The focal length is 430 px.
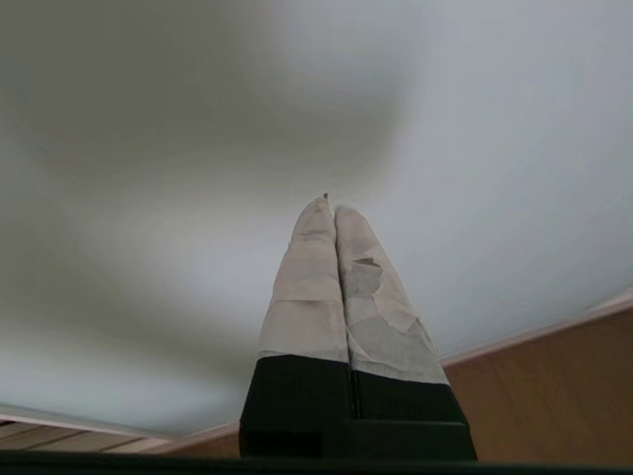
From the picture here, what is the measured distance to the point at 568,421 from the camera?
2.995ft

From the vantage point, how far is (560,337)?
3.278 ft

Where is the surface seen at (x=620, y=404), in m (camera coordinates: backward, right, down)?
(-0.937, 0.652, 0.360)

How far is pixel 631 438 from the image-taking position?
35.63 inches

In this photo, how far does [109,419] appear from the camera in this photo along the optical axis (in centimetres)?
56.4

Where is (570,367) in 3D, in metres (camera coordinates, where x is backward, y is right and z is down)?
(-0.967, 0.565, 0.290)

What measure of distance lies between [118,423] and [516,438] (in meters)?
0.770

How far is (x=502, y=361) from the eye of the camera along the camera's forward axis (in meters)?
0.959

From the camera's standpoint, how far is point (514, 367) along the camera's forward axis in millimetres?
955

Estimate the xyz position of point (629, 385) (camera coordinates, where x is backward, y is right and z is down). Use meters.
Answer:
(-0.957, 0.685, 0.325)

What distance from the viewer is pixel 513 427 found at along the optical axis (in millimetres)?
896

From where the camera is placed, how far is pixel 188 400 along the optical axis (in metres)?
0.594

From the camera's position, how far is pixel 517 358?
96.7 centimetres
